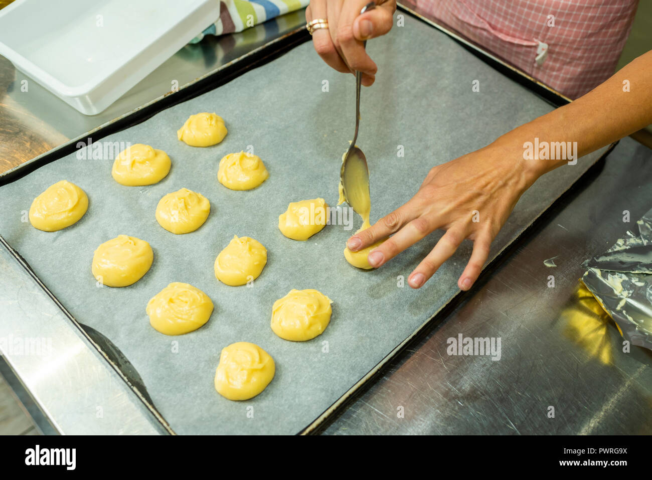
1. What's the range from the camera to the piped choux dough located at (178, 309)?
Maybe 56.7 cm.
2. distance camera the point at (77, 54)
The point at (77, 54) sits about 75.7 cm away.
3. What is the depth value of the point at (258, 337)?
Roughly 58.0 cm from the viewpoint.
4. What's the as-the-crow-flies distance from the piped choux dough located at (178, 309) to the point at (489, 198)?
Roughly 29.1 cm in a straight line.
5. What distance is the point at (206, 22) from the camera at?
Looks like 78.8 cm.
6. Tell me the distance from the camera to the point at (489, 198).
That's 58.0 cm.
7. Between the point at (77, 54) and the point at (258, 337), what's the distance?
Around 41.8 cm.
